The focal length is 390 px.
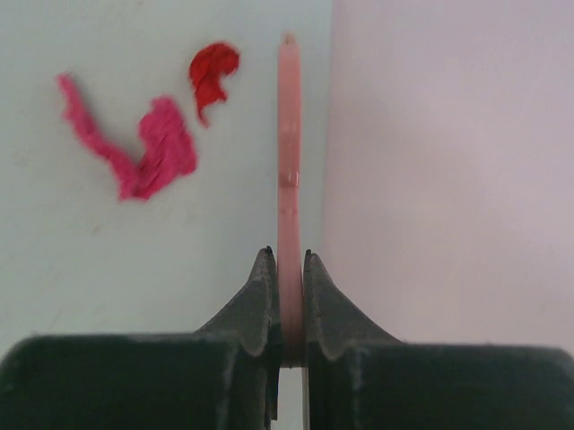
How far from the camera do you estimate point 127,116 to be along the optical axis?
248 millimetres

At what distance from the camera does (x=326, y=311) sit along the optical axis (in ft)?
0.30

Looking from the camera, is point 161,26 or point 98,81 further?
point 161,26

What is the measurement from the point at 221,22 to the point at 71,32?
110mm

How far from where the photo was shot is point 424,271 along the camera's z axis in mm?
379

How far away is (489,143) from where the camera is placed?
32.9cm

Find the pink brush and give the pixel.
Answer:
(289, 161)

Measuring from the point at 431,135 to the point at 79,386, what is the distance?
369 mm

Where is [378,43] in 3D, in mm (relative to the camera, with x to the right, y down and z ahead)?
(89, -167, 372)

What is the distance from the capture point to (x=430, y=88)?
1.153 feet

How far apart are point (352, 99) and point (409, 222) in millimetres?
138

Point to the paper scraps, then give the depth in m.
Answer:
(152,148), 0.261 m

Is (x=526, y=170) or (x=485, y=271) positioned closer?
(x=526, y=170)

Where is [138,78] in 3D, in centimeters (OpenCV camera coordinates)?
(-9.5, -8.7, 24.9)

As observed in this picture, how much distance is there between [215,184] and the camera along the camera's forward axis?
312 mm

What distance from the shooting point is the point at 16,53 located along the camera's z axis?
0.651ft

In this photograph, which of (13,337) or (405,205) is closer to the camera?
(13,337)

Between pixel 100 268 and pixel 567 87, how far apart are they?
0.37m

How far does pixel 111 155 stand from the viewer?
0.24 m
